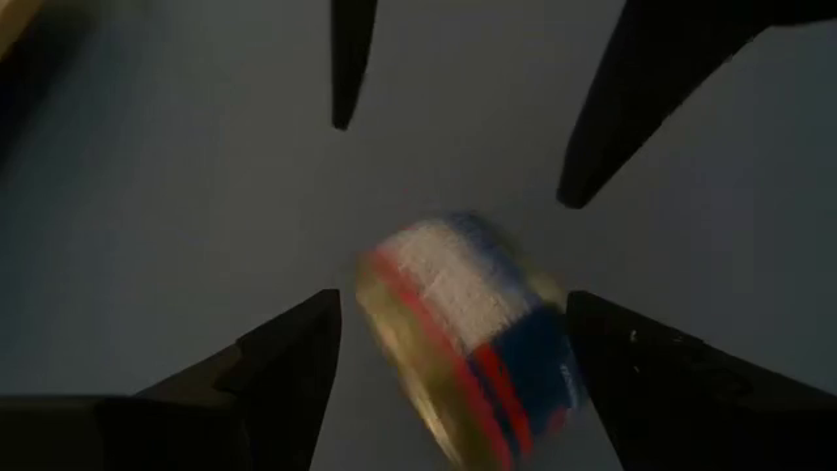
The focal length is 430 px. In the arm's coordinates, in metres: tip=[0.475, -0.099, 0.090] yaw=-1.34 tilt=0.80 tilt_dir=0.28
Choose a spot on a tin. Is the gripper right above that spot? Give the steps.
Tin: at (464, 342)
Spot straight below the gripper: (460, 313)
Gap right in the picture ≈ 0.000 m
Gap up in the picture ≈ -0.007 m
Picture right, in the arm's axes = (cos(yaw), sin(yaw)) = (cos(-1.34), sin(-1.34)) = (0.229, -0.973)
Picture up, in the arm's axes = (-sin(yaw), cos(yaw)) = (0.973, 0.229)
Move = gap right · picture right + gap up · picture up = 0.000 · (0.229, -0.973) + (-0.007) · (0.973, 0.229) = (-0.007, -0.002) m
Target = tip + move = (0.475, -0.099) + (-0.007, -0.002) = (0.468, -0.101) m
Length of the move = √((-0.007)² + (-0.002)²) = 0.007 m
Lined up (within 0.02 m)? 0.007 < 0.02, so yes
